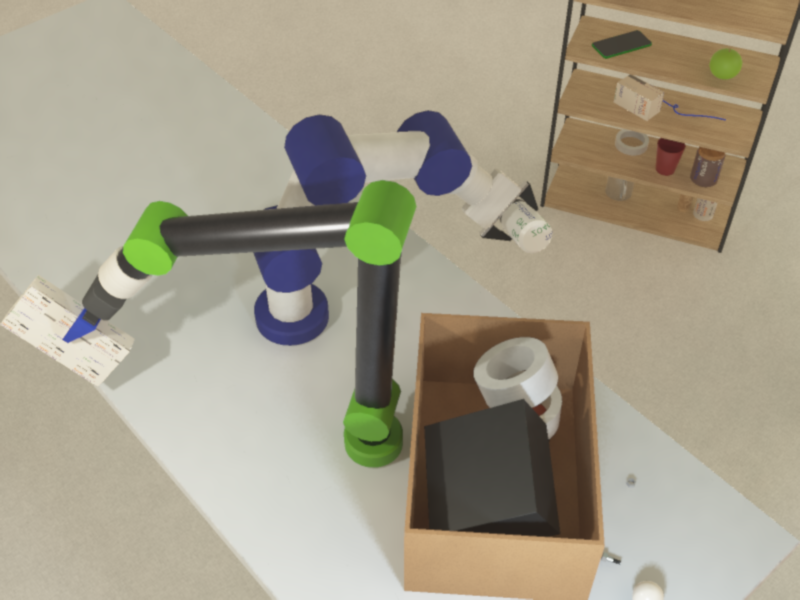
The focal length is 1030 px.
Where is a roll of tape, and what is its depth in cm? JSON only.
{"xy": [514, 362], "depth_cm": 156.5}
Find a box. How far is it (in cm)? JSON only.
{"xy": [491, 473], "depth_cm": 140.4}
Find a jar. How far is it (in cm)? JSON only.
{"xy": [526, 227], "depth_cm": 179.0}
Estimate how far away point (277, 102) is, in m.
3.613
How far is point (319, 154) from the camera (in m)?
1.513
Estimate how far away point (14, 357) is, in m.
2.860
